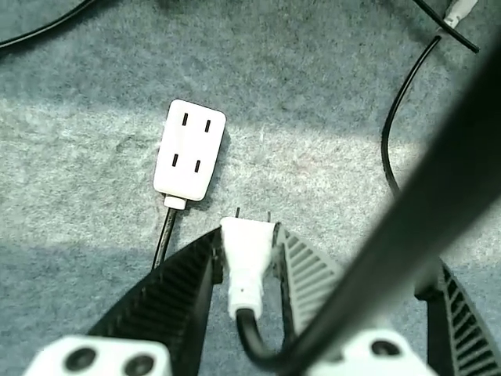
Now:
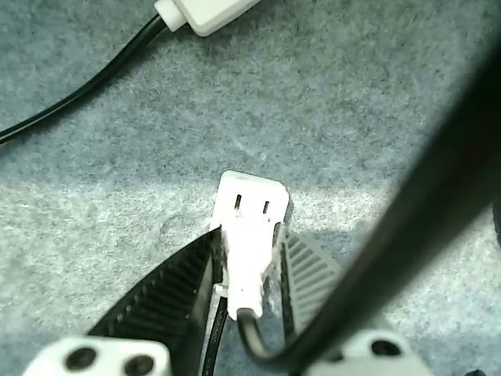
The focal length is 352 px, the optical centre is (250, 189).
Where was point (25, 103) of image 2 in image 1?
[4, 30]
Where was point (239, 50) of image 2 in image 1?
[186, 6]
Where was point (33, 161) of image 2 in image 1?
[6, 79]
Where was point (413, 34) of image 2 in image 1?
[314, 11]
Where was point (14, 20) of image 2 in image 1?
out of view
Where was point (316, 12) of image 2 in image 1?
out of view
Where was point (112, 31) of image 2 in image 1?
out of view
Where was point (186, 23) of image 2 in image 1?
out of view
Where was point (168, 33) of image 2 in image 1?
out of view
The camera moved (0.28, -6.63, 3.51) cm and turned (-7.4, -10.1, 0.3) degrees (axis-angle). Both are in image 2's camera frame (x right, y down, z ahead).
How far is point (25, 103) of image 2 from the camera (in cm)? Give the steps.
Same point in image 1: (4, 30)
Lens distortion: small
Corrected for the turn = (4, 30) rotated by (7.4, 10.1, -0.3) degrees = (74, -7)
Parallax in y = -7 - 103 = -110 px
Pixels from centre = -7 - 189 = -196 px
Depth = (focal length · move down - pixels from centre · move ahead) / parallax = (352 · (-6.63) - (-196) · 3.51) / (-110) = (-2333.76 - (-687.96)) / (-110) = -1645.8 / (-110) = 15.0 cm
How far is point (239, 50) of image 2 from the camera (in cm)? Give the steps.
Same point in image 1: (186, 6)
Lens distortion: small
Corrected for the turn = (186, 6) rotated by (7.4, 10.1, -0.3) degrees = (245, -52)
Parallax in y = -52 - 50 = -102 px
Pixels from centre = -52 - 189 = -241 px
Depth = (focal length · move down - pixels from centre · move ahead) / parallax = (352 · (-6.63) - (-241) · 3.51) / (-102) = (-2333.76 - (-845.91)) / (-102) = -1487.85 / (-102) = 14.6 cm
